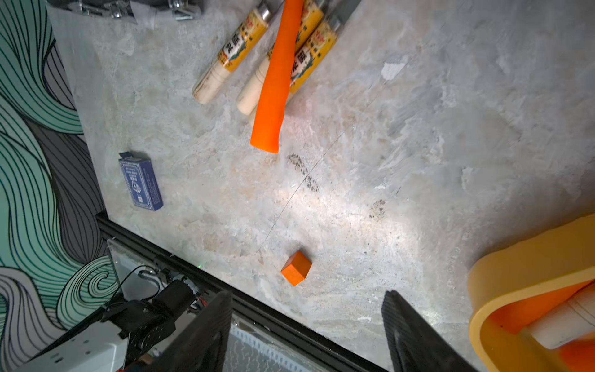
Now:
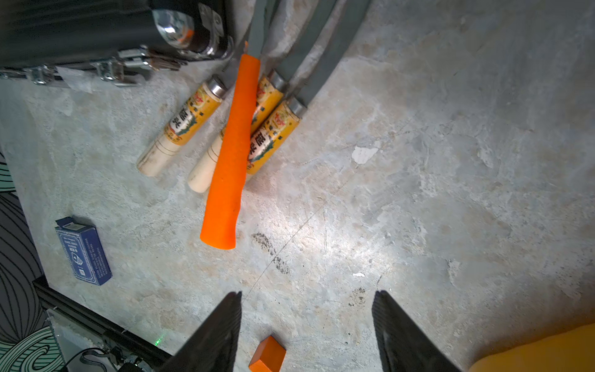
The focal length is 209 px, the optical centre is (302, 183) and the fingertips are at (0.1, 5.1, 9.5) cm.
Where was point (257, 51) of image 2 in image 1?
out of view
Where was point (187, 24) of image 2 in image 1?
out of view
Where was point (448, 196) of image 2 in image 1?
[466, 104]
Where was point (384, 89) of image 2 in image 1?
[414, 4]
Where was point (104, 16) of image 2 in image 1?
out of view
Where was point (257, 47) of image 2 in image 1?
out of view
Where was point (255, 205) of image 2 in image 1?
[291, 128]
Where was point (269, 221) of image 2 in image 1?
[303, 142]
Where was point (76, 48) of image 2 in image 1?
out of view
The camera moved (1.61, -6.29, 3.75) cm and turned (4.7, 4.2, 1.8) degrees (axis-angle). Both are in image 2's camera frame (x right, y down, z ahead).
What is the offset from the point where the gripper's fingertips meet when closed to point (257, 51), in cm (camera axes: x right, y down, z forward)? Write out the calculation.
Same point in image 1: out of view, so can't triangulate
Estimated depth: about 15.4 cm
Right of the camera: about -3.3 cm
Down from the camera: about -9.1 cm
From the fingertips = (right, down, depth) - fingertips = (-3.3, -9.1, 15.4) - (0.1, 5.1, 9.5) = (-3.4, -14.2, 5.9) cm
If I closed now, would that point be between the fingertips? no
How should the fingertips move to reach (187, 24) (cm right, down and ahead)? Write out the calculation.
Same point in image 1: out of view, so can't triangulate
Estimated depth: about 13.4 cm
Right of the camera: about -7.4 cm
Down from the camera: about -9.5 cm
From the fingertips = (right, down, depth) - fingertips = (-7.4, -9.5, 13.4) - (0.1, 5.1, 9.5) = (-7.5, -14.6, 3.9) cm
If I closed now, would that point be between the fingertips? no
